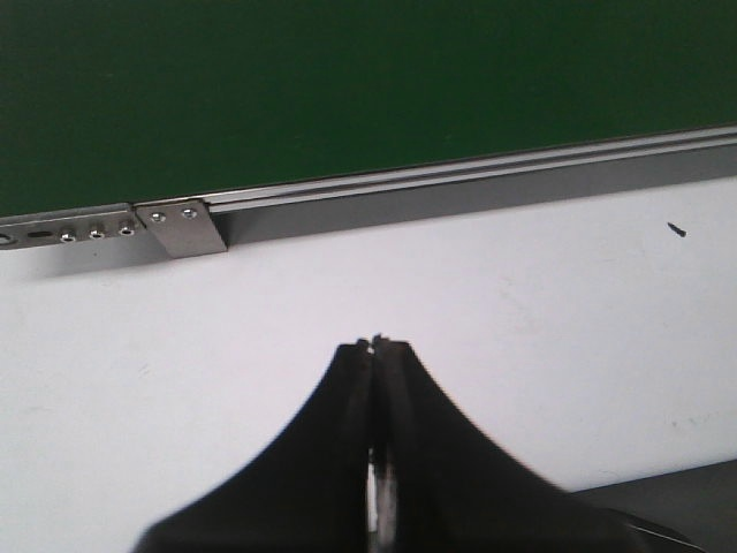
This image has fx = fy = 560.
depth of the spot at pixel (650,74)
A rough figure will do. 28 centimetres
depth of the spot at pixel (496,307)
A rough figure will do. 34 centimetres
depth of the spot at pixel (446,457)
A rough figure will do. 7 centimetres
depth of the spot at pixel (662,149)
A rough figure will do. 32 centimetres
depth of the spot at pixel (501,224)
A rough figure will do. 36 centimetres
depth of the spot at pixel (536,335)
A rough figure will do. 34 centimetres
